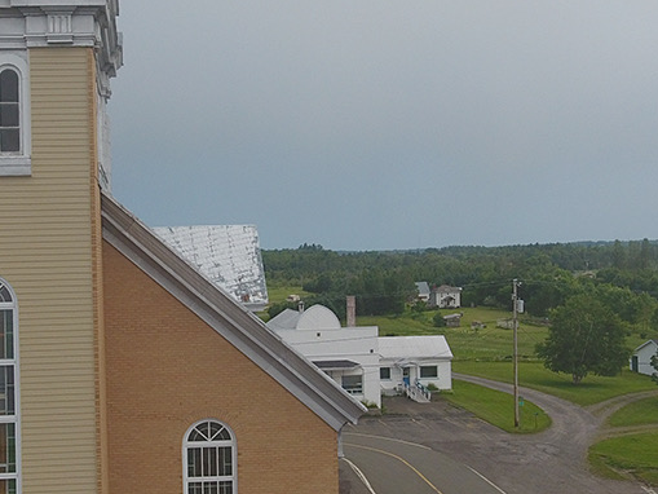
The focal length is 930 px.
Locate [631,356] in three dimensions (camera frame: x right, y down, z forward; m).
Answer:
(25.77, 9.46, 82.61)

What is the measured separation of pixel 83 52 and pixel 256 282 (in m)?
57.5

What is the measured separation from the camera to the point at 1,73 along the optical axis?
13.2 m

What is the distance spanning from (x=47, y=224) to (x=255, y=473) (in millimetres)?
5387

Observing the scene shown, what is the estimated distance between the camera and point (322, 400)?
15349 millimetres

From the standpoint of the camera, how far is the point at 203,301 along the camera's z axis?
49.6ft

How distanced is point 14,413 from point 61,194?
3.25m

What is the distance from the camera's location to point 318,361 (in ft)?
215

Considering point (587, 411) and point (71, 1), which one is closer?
point (71, 1)

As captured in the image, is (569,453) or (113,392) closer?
(113,392)

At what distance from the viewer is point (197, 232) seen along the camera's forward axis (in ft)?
233

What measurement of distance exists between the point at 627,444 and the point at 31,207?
46093mm

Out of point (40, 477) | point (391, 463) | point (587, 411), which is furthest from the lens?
point (587, 411)

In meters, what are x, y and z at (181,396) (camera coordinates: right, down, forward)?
(-2.43, 2.46, 15.07)

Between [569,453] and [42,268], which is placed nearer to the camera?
[42,268]

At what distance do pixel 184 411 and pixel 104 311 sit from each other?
6.95 ft

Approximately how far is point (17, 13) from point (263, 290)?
57.9 m

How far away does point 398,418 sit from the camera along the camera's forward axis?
61.1m

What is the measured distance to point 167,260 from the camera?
15.0 meters

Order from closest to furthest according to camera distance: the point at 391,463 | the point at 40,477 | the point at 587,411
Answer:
1. the point at 40,477
2. the point at 391,463
3. the point at 587,411

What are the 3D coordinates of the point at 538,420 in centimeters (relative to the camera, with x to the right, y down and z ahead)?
(1304, 1098, 5973)

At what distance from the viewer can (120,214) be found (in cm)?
1479

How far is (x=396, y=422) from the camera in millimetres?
59627
